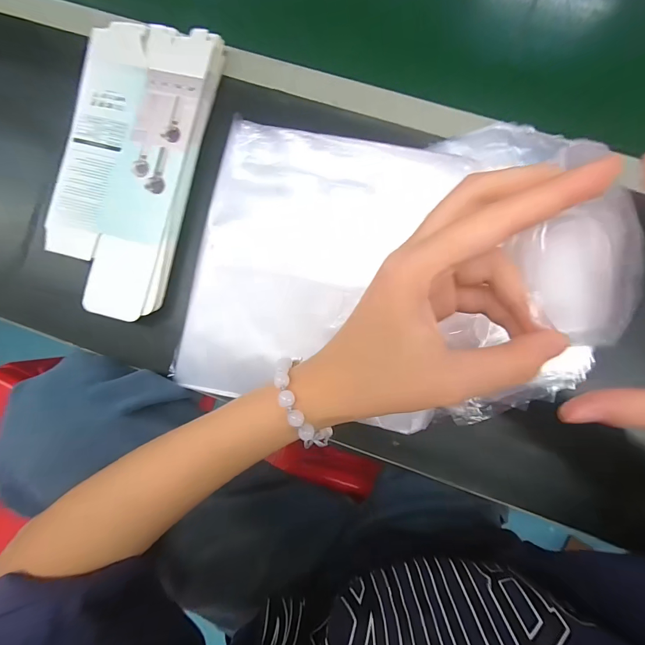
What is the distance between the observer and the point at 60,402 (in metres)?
0.246

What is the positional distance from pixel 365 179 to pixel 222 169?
0.134m

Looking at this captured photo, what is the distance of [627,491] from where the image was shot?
286 millimetres

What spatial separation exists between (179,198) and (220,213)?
46 mm

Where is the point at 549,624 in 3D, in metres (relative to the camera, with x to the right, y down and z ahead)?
(0.154, 0.205, 0.224)

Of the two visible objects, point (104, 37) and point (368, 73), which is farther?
point (368, 73)

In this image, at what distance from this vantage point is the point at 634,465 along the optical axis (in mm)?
292

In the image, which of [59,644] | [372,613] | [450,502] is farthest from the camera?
[450,502]

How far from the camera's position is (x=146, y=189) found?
11.97 inches

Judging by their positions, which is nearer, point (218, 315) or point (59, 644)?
point (59, 644)

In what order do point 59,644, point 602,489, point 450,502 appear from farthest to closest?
point 450,502
point 602,489
point 59,644

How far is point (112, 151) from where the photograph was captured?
0.308m

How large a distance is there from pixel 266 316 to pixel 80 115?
26.2cm

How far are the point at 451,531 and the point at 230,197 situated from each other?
1.553 feet

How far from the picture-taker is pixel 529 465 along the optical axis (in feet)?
1.024

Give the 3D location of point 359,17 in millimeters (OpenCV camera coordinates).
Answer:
(48, -399, 432)

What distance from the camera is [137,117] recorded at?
1.018ft

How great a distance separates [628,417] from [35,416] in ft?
1.154

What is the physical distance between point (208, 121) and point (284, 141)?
7.6 centimetres

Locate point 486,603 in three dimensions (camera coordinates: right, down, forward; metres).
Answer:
(0.127, 0.217, 0.255)

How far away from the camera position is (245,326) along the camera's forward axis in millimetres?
297

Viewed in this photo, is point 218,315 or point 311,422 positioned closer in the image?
point 311,422

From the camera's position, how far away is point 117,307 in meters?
0.300
